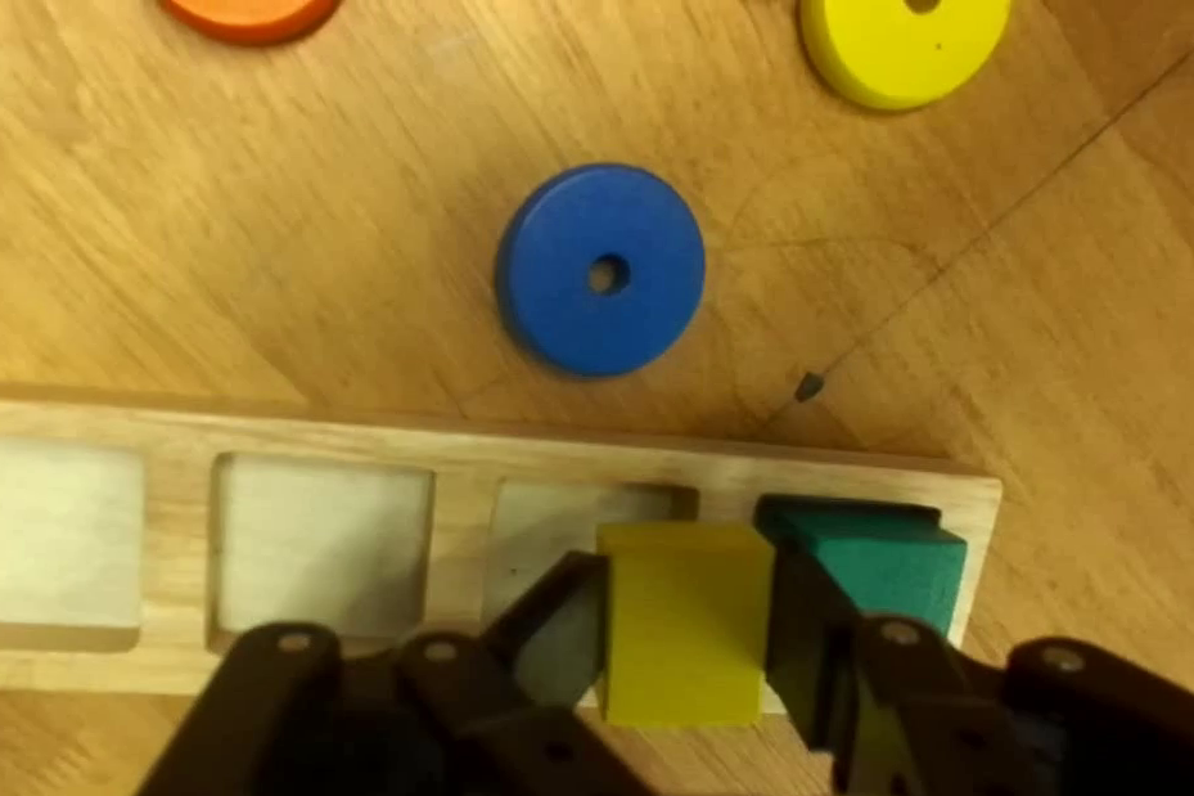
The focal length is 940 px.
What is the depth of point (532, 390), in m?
0.18
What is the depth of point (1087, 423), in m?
0.20
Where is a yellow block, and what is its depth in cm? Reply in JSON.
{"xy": [686, 643], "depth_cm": 15.5}
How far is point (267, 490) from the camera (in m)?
0.18
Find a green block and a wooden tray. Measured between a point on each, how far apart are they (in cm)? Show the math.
Green block: at (892, 560), depth: about 17.4 cm
Wooden tray: at (294, 431), depth: about 16.4 cm
Offset across the image: about 11.1 cm
Depth offset = 17.4 - 16.4 = 1.0 cm
Distance = sqrt(offset across the image^2 + depth offset^2) = sqrt(11.1^2 + 1.0^2) = 11.1 cm
